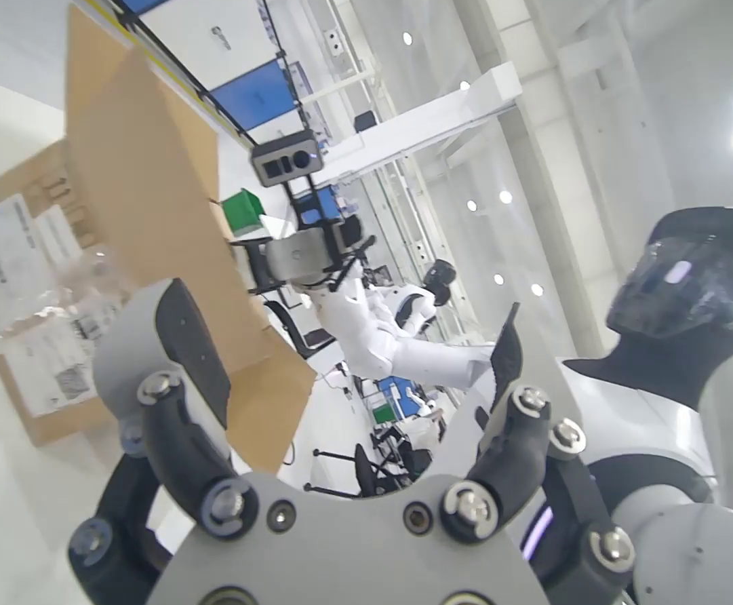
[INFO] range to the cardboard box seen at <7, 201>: 24.4 cm
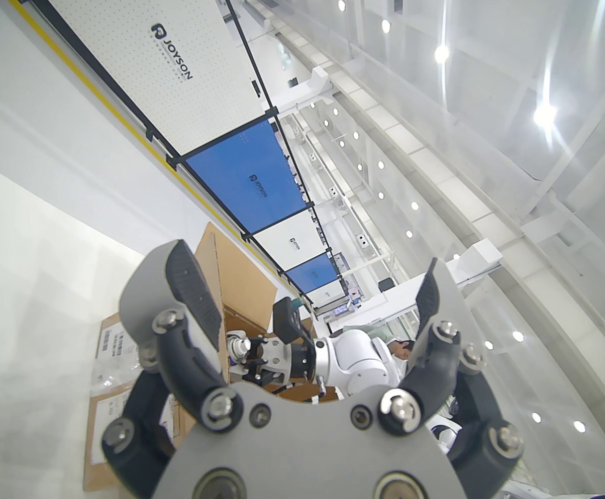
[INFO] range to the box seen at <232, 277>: 50.7 cm
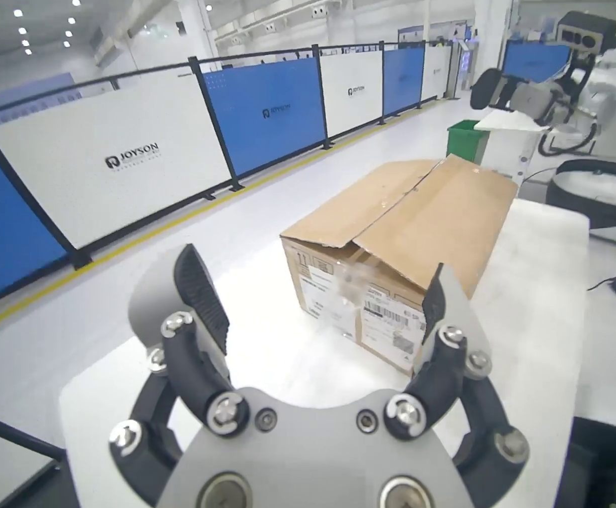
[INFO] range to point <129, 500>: 25.6 cm
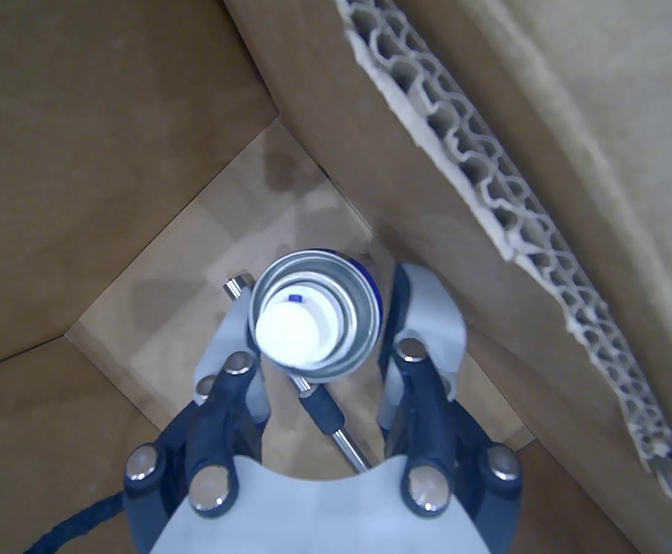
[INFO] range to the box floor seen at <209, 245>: 19.6 cm
